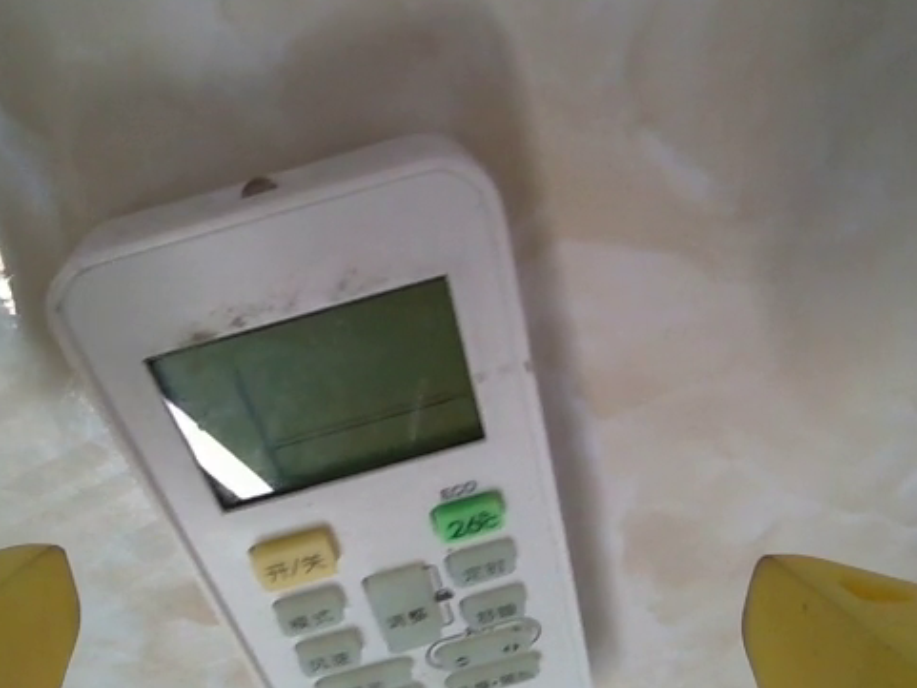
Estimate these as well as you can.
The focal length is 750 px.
What is the real-world size of the green display at <344, 391> at its longest (inches)? -> 1.5 inches.
What's the distance from my viewpoint to the green display at <344, 391> (inches)? -> 3.8 inches.
